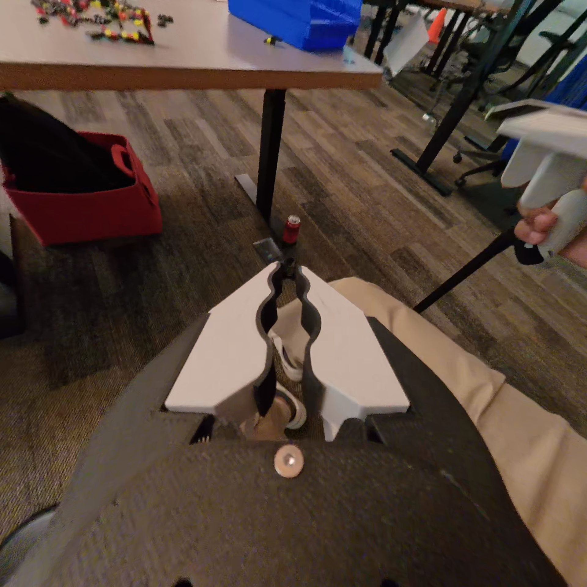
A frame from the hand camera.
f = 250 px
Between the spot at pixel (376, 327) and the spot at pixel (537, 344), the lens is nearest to the spot at pixel (376, 327).
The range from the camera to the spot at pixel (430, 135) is 2.27 metres.
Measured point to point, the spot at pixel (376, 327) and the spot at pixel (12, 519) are 0.99 metres apart.
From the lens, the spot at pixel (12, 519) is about 0.58 metres away.
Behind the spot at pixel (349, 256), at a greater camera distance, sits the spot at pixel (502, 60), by 1.29 metres.
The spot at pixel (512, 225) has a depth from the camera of 1.67 metres.
